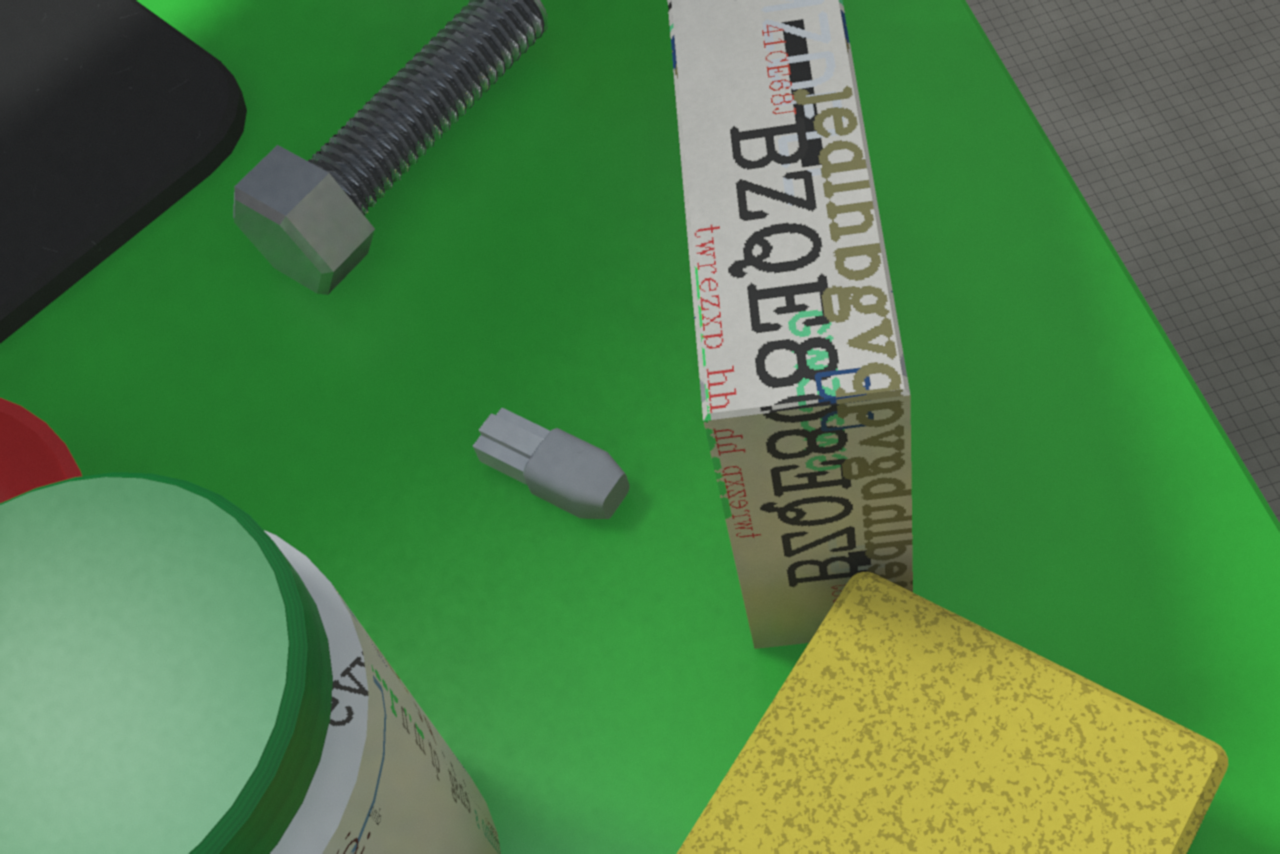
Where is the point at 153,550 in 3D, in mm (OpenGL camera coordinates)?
(-70, -18, -224)

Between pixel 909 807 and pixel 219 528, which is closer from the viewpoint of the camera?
pixel 219 528

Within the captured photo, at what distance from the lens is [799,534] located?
0.28m

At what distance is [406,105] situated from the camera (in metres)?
0.39

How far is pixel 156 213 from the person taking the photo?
413 mm

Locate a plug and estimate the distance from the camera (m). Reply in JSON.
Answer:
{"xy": [553, 465], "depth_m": 0.342}

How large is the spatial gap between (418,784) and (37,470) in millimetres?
154

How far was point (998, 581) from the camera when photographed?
0.32m

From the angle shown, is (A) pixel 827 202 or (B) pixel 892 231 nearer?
(A) pixel 827 202

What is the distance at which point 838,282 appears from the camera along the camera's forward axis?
258mm

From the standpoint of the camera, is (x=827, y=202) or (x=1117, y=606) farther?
(x=1117, y=606)

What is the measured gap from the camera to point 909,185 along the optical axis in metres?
0.38

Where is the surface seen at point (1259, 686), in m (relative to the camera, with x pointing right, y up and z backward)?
(0.121, -0.051, -0.304)

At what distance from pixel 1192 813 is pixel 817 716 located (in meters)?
0.06

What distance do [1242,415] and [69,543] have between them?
1101 mm

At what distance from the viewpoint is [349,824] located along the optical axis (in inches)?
8.75

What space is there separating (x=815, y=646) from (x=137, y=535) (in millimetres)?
123

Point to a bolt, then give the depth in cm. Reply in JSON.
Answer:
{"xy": [377, 146], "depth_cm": 38.7}

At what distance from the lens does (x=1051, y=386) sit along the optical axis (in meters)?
0.35
